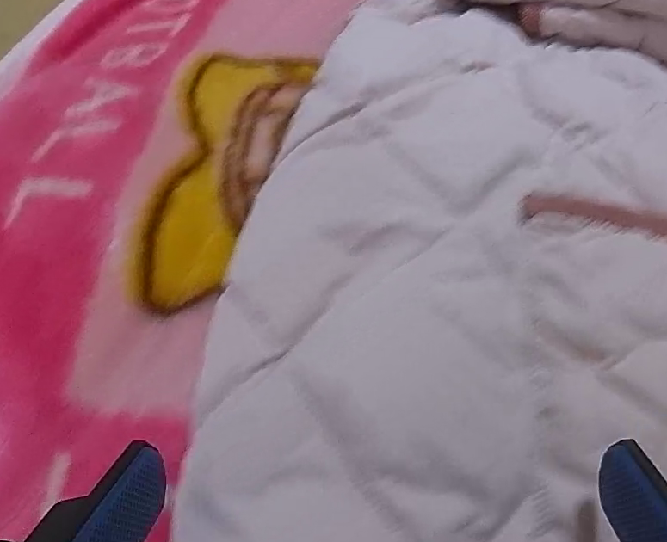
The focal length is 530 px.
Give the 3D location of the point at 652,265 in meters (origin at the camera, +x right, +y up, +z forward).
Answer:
(0.102, 0.003, 0.149)

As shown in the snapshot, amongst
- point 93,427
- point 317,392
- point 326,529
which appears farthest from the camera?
point 93,427

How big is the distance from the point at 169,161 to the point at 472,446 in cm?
17.9

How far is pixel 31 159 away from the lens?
0.753ft

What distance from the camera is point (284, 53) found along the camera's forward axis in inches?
11.25

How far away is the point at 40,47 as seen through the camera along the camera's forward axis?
0.298 m

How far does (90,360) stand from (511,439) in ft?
0.450

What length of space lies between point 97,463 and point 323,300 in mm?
87

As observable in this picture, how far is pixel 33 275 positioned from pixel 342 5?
258 millimetres

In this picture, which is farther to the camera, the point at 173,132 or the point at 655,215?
the point at 173,132

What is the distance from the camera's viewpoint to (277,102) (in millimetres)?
251

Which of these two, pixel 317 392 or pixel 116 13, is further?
pixel 116 13

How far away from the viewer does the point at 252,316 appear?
14.2 cm

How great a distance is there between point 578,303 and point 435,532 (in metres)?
0.079

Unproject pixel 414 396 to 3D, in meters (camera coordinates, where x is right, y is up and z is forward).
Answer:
(0.020, -0.031, 0.126)

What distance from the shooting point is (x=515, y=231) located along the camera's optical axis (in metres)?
0.159

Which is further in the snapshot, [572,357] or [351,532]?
[572,357]

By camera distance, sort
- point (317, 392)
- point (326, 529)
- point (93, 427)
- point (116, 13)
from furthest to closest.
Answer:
point (116, 13), point (93, 427), point (317, 392), point (326, 529)

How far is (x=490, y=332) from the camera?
0.452 ft

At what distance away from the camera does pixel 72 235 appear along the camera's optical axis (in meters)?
0.202

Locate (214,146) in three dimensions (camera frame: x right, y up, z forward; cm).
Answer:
(-5.5, 5.7, 23.5)

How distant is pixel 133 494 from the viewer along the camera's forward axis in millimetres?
96

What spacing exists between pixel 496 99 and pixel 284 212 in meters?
0.105
